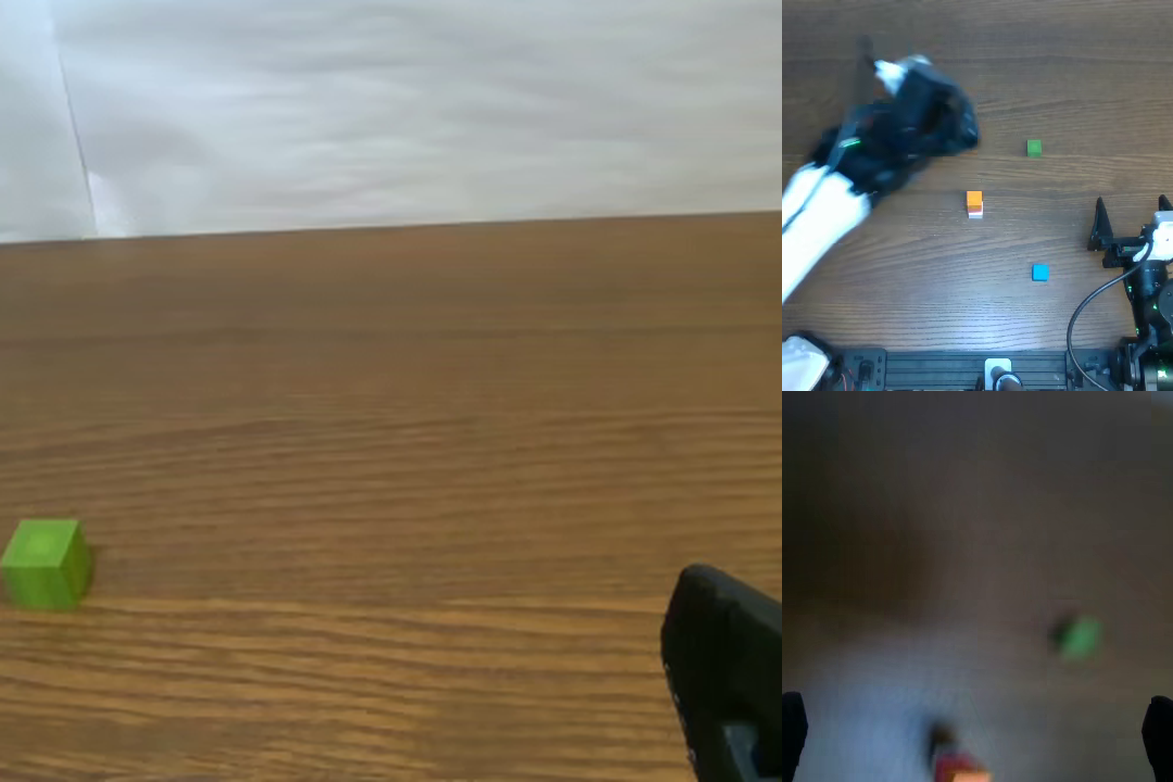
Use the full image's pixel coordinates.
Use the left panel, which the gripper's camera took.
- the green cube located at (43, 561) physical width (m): 0.037
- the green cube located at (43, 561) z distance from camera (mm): 308
